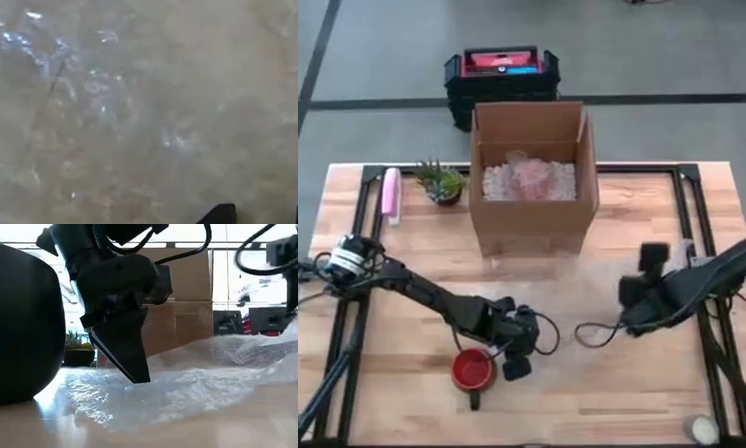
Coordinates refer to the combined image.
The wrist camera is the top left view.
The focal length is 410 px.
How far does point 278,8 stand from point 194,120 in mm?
42

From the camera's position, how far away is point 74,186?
114 millimetres

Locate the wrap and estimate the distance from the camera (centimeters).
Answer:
(137,110), 11.6 centimeters

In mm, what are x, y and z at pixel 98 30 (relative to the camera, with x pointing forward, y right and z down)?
(120, -13, -22)

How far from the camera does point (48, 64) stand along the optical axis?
12.0cm

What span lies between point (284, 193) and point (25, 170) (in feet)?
0.232

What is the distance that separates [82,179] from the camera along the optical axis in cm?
11.4

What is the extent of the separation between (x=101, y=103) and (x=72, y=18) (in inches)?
0.99

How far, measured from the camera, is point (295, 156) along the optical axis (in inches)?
4.35

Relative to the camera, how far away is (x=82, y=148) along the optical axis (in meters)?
0.116

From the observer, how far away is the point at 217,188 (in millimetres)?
111

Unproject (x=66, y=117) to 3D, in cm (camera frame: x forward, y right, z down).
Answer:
(11.7, -2.2, 0.2)

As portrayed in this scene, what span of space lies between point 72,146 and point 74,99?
0.50 inches

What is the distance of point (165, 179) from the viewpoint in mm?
113

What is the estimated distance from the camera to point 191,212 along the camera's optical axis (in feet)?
0.363
